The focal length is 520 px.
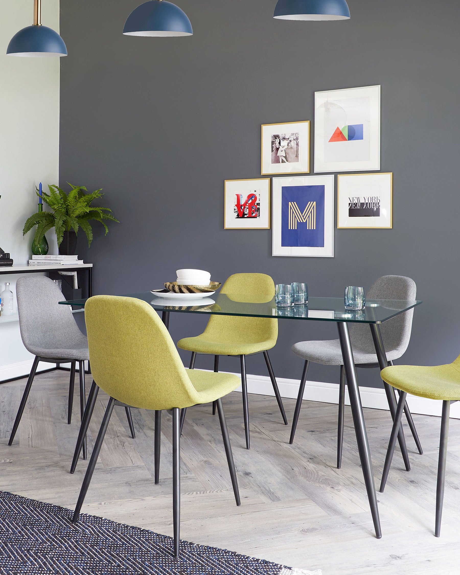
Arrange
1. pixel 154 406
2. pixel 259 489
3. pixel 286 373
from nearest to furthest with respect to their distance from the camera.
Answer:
pixel 154 406
pixel 259 489
pixel 286 373

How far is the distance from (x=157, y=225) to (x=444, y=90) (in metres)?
2.18

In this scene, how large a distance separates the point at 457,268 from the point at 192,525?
2209 mm

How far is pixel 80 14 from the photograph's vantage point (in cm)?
423

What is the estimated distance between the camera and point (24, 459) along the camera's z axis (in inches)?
97.7

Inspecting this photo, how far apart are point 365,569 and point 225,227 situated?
2574 millimetres

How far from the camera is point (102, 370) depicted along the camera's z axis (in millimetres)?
1864

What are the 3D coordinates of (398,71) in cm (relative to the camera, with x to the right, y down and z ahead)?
(105, -135, 325)

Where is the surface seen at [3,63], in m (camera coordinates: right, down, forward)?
(-1.68, -1.67, 3.86)

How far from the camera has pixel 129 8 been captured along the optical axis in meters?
4.07

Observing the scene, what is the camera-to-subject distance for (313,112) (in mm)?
3496

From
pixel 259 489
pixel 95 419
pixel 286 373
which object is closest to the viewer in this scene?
pixel 259 489

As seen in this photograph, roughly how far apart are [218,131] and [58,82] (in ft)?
5.15

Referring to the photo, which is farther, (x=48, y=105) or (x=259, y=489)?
(x=48, y=105)

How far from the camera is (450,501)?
6.84ft

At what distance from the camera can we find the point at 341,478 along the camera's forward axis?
231 centimetres

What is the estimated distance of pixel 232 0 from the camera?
3.69 meters

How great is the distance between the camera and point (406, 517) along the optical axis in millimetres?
1964

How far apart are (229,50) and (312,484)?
2971 mm

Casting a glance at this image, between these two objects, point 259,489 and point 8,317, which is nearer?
point 259,489

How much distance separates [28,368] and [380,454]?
280 centimetres

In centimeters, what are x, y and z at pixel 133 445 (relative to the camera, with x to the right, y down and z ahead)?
(-50, 81, 267)

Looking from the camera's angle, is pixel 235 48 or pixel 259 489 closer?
pixel 259 489
